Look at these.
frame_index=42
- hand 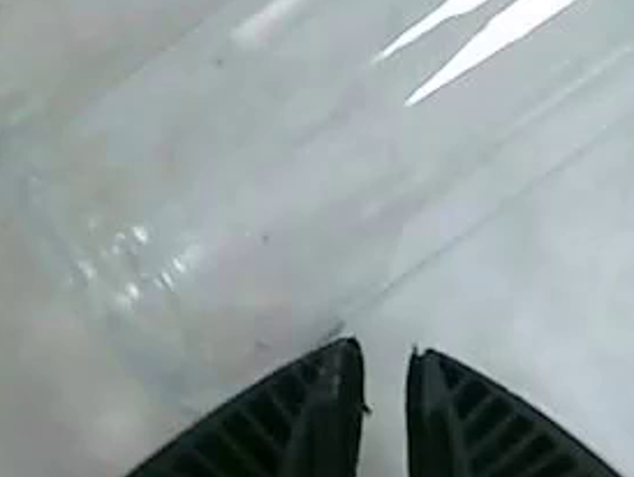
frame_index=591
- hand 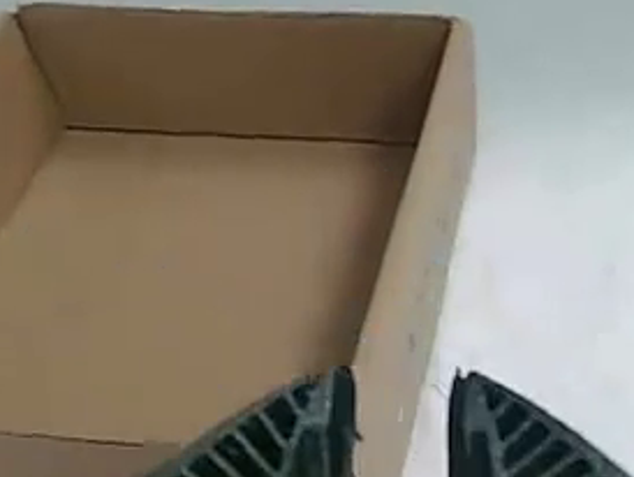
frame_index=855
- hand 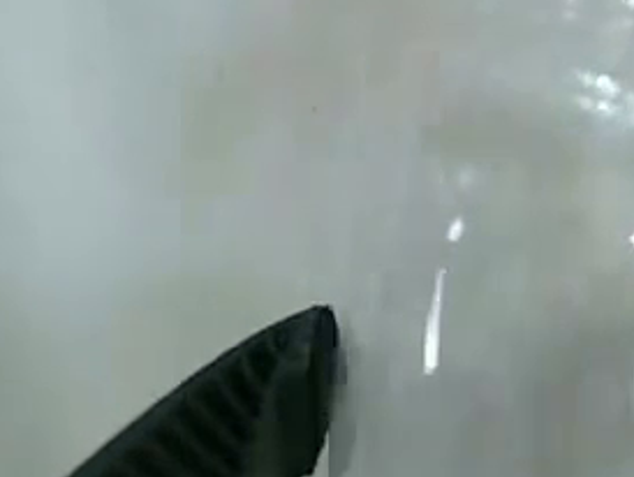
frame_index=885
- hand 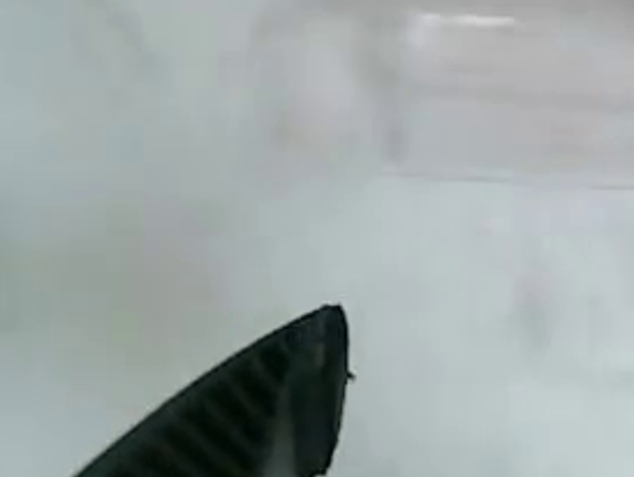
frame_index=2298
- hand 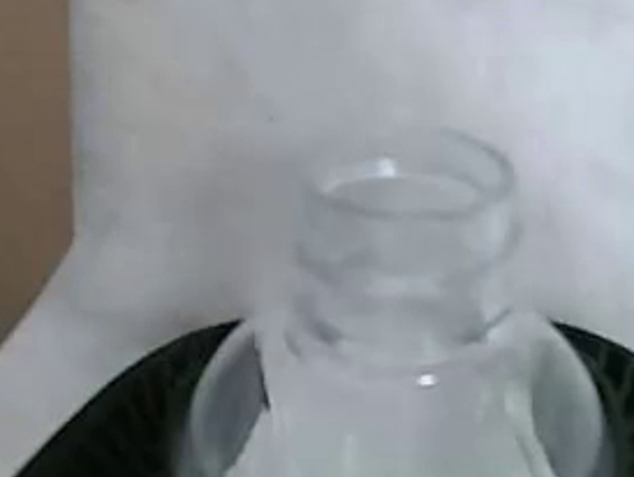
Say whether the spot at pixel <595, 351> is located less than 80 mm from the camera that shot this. Nope.
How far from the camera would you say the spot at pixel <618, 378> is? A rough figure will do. Approx. 116 mm.
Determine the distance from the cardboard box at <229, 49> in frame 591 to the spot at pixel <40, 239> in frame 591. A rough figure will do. Approx. 94 mm.
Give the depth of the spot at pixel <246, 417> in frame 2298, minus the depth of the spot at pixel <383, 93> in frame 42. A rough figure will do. -22 mm.
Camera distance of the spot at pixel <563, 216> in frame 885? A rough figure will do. Approx. 225 mm.
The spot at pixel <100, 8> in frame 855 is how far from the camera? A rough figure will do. Approx. 167 mm.
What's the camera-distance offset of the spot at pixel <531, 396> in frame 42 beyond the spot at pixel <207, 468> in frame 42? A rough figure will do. Approx. 32 mm.
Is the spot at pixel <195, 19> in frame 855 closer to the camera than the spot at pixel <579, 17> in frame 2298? Nope.
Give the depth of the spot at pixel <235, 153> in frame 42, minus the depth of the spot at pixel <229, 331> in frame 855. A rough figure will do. -25 mm.
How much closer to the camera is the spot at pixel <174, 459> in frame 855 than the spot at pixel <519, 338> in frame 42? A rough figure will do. 36 mm.
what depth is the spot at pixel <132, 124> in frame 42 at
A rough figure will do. Approx. 153 mm.
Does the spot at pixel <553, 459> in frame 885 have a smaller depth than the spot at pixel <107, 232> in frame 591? Yep.
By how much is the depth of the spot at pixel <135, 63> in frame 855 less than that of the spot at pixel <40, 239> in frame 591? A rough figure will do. 211 mm.
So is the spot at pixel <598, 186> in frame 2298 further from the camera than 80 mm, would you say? Yep.
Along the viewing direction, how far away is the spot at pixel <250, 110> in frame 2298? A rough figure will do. Approx. 121 mm.
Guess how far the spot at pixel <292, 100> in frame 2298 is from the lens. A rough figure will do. Approx. 119 mm.
